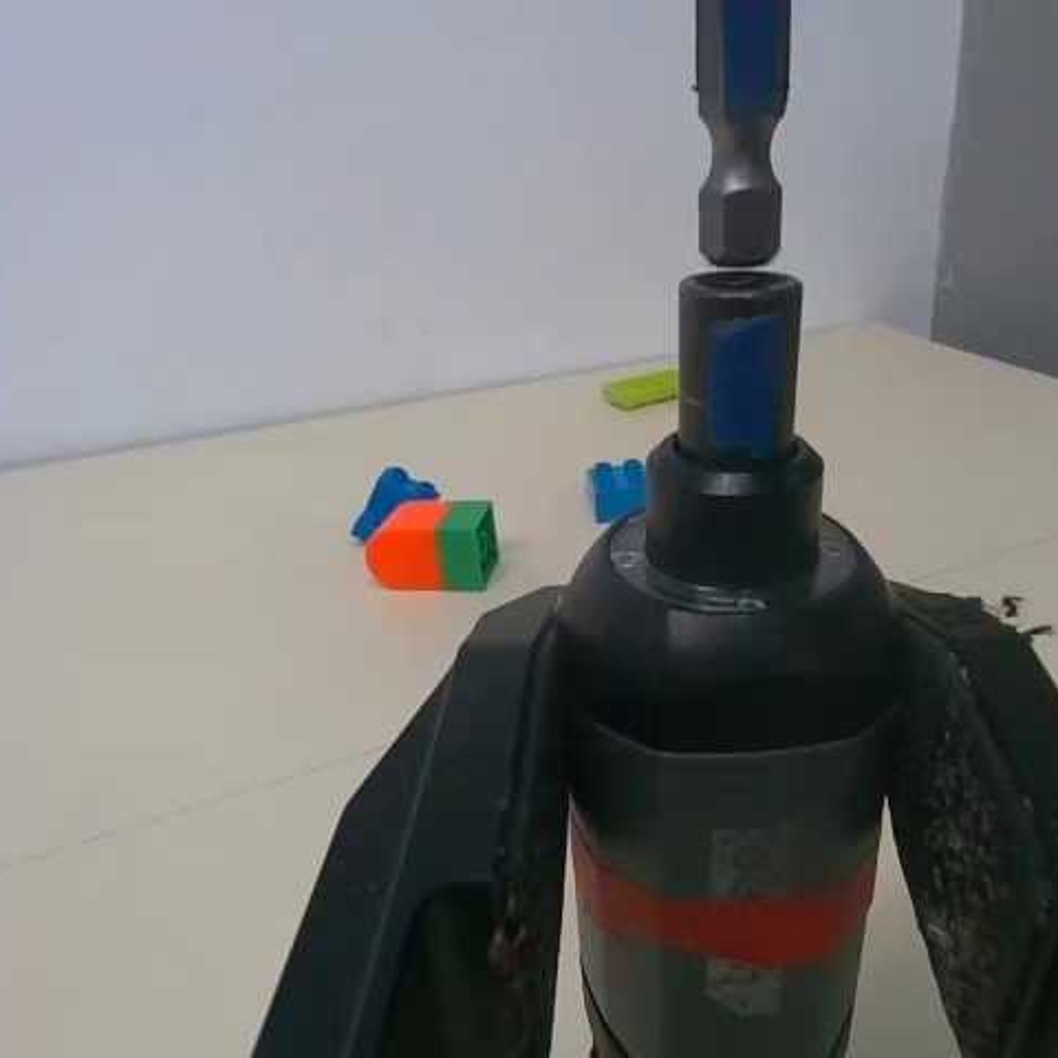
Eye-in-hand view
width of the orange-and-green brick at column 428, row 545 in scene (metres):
0.055
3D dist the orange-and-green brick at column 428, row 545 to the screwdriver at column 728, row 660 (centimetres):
31.3
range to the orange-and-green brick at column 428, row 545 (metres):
0.369
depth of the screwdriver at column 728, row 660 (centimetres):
7.3
